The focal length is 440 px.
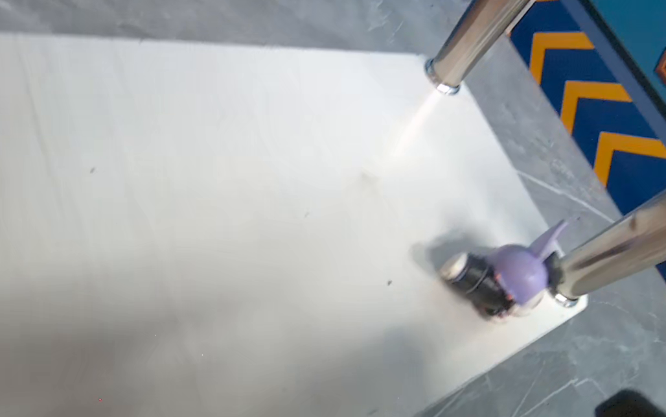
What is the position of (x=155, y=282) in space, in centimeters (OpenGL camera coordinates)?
(-6.5, -2.6, -16.7)

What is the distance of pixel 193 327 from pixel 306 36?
11.33 inches

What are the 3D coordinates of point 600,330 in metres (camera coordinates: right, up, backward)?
(0.239, -0.102, -0.362)

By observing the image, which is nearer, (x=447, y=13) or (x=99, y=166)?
(x=99, y=166)

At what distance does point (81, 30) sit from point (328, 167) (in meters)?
0.18

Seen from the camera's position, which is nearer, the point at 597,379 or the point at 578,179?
the point at 597,379

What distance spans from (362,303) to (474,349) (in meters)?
0.07

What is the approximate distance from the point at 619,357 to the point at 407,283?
273 millimetres

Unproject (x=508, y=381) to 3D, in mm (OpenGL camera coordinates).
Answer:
(126, -116, -294)

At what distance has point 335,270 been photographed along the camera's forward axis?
20.1cm

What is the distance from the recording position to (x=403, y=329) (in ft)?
0.66

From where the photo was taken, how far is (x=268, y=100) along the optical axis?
23.6 centimetres

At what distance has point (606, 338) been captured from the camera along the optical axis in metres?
0.36

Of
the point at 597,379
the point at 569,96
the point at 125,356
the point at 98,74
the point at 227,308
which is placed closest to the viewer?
the point at 125,356

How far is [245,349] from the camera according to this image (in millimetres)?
167

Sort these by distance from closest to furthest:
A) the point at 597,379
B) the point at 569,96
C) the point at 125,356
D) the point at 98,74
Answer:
the point at 125,356
the point at 98,74
the point at 597,379
the point at 569,96

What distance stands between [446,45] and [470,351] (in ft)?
0.65

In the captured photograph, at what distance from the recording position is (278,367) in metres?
0.17

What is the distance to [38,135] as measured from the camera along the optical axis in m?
0.18

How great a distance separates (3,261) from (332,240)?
121mm

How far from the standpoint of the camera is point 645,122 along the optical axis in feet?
1.71

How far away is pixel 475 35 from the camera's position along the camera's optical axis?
0.29 m

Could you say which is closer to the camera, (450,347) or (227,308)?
(227,308)
